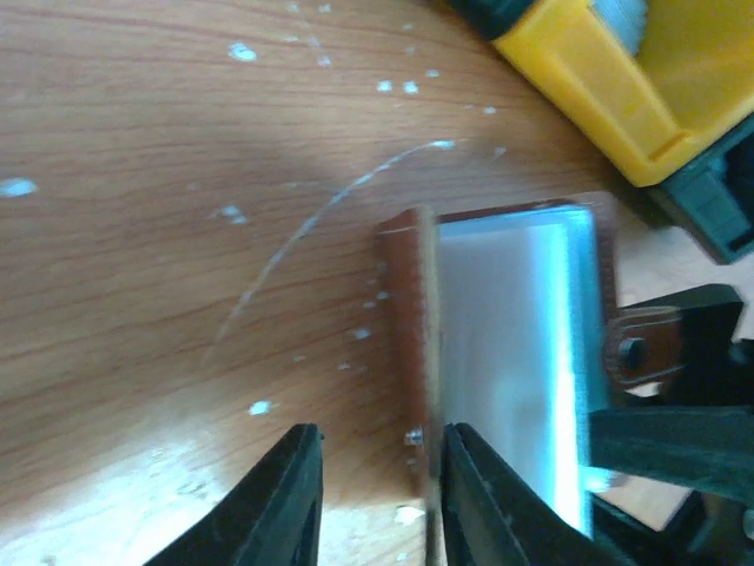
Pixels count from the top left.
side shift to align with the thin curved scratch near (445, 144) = 2.6 cm to the right.
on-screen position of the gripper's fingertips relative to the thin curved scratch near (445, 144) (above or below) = Below.
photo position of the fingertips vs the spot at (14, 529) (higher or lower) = Higher.
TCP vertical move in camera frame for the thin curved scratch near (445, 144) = Up.
